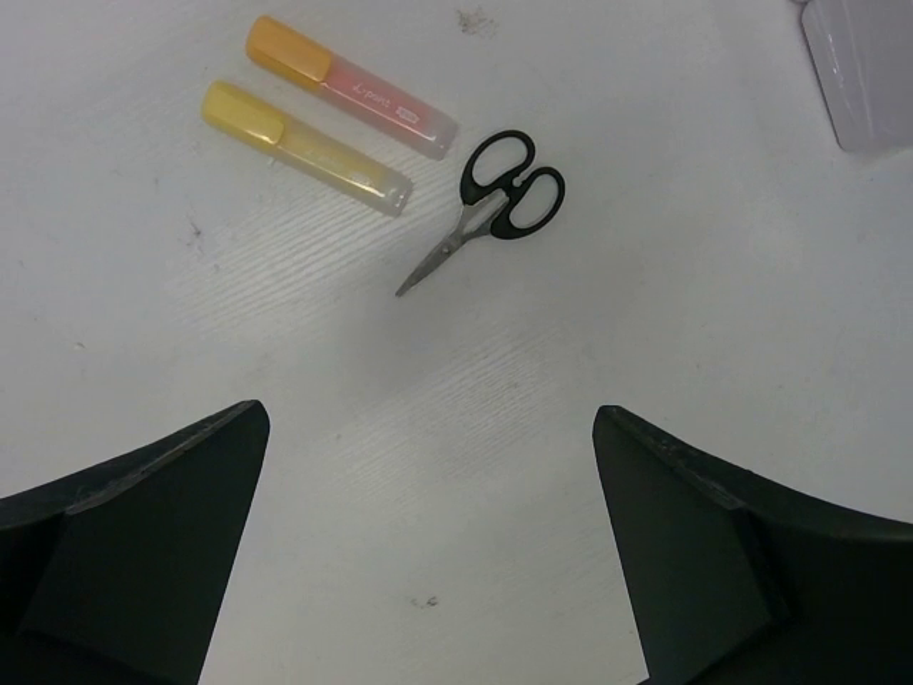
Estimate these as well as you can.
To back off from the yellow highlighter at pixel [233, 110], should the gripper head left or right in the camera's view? Right.
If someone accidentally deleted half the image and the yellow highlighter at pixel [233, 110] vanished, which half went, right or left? Left.
